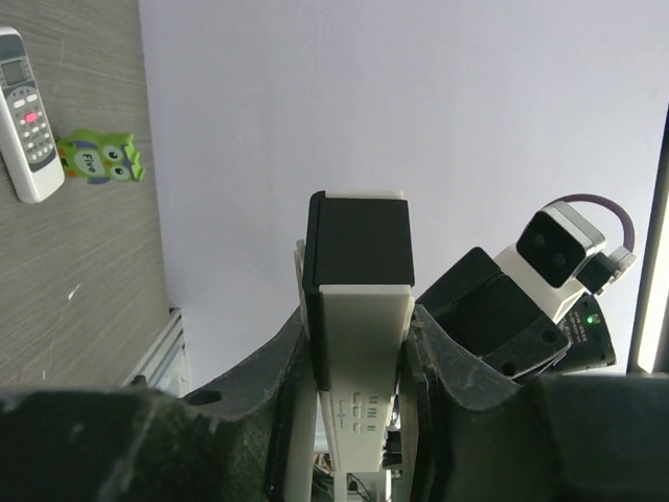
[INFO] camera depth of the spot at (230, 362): 88 cm
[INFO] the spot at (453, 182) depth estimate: 81 cm
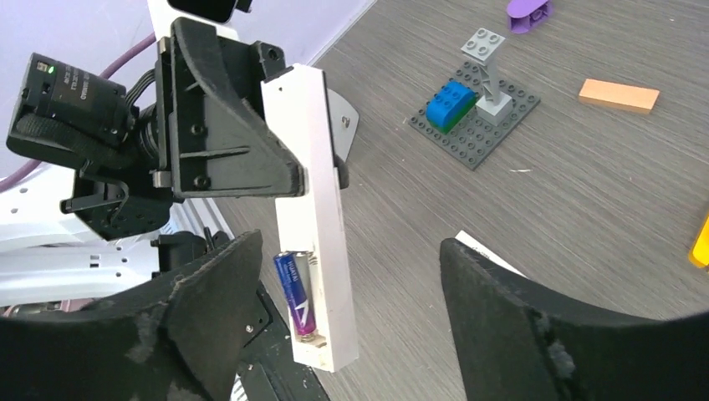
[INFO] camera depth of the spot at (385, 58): 62 cm
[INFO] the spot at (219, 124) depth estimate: 20 cm
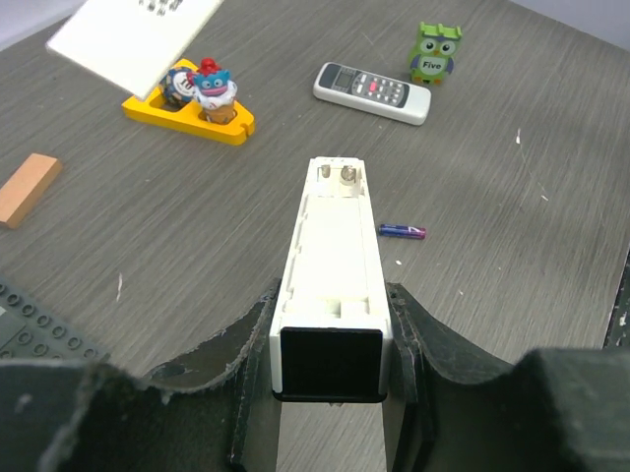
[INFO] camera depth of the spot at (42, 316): 34 cm
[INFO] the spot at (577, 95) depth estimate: 53 cm
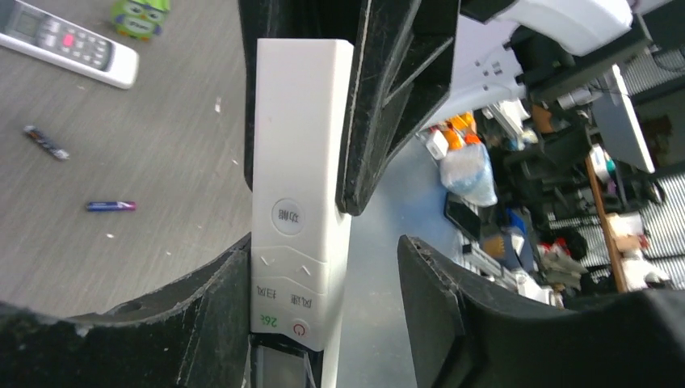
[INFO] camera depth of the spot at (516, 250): 244 cm
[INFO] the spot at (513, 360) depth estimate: 6 cm
